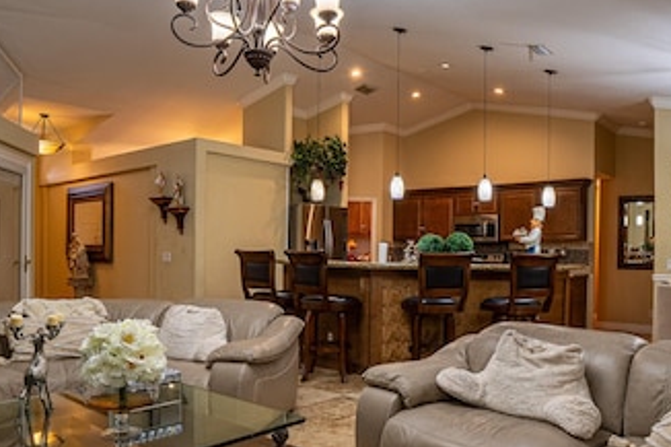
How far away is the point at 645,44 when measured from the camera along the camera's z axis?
460 cm

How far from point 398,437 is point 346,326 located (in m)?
2.92

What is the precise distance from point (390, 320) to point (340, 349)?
0.52m

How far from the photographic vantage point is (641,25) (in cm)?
420

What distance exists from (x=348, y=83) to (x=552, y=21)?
3491mm

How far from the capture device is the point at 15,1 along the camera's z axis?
17.0ft

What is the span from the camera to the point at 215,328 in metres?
4.09

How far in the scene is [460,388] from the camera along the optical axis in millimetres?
2741

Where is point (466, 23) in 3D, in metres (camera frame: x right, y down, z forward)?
(1.09, -1.63, 4.88)

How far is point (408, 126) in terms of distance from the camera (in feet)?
31.8

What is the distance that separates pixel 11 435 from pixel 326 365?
3.77 m

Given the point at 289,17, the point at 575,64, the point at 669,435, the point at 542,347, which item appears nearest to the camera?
the point at 669,435

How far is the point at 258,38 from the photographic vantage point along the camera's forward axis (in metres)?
3.32

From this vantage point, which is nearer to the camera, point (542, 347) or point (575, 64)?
point (542, 347)

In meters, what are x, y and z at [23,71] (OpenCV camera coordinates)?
(-3.44, -1.66, 6.65)

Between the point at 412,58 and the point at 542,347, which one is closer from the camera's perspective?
the point at 542,347

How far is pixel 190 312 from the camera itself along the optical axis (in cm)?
416

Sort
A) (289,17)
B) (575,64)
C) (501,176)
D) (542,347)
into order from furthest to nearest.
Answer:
1. (501,176)
2. (575,64)
3. (289,17)
4. (542,347)

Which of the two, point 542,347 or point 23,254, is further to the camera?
point 23,254

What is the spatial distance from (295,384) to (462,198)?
573 cm

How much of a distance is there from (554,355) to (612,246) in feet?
22.6

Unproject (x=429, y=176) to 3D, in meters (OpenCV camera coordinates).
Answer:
(1.55, -0.74, 9.49)

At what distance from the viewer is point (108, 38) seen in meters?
5.96
